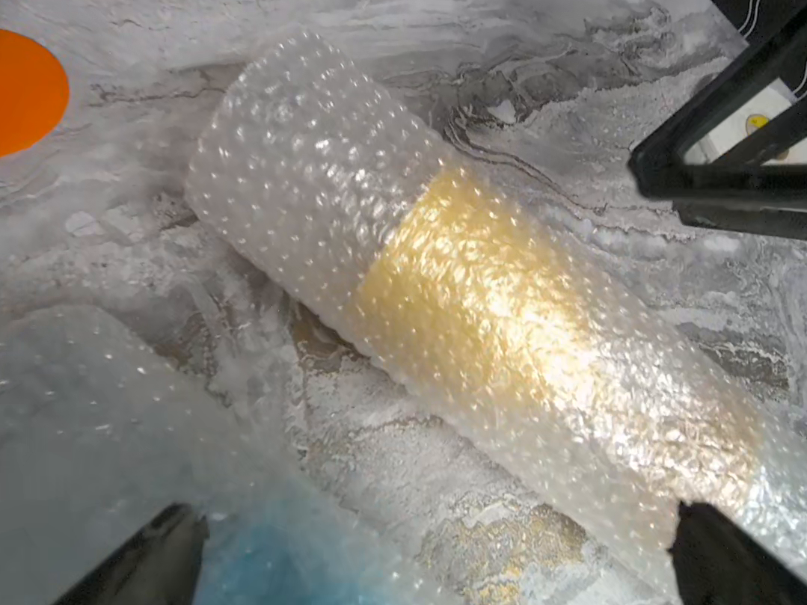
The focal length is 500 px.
Prompt: what's the in-plane offset to the bubble wrap sheet near [352, 205] from the tool tip's line
[cm] No need to be exact.
Response: Left by 4 centimeters / up by 2 centimeters

Prompt: Distance of the bubble wrap sheet near [352, 205] from the lens? [cm] No need to be exact.
Response: 20 centimeters

